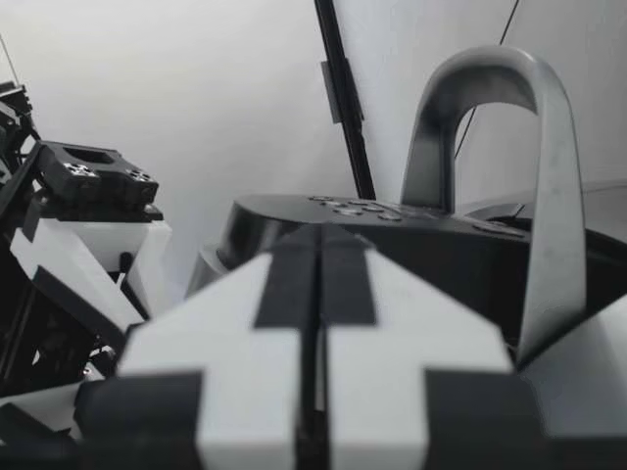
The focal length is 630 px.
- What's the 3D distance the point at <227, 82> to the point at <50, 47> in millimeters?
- That's roughly 256 millimetres.
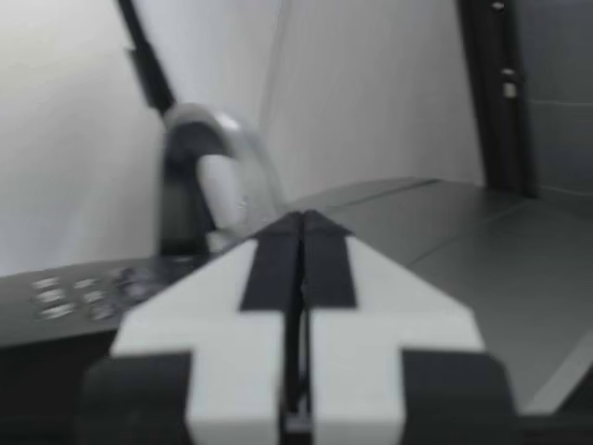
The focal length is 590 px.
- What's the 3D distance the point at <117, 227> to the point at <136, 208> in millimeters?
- That's roughly 44 millimetres.
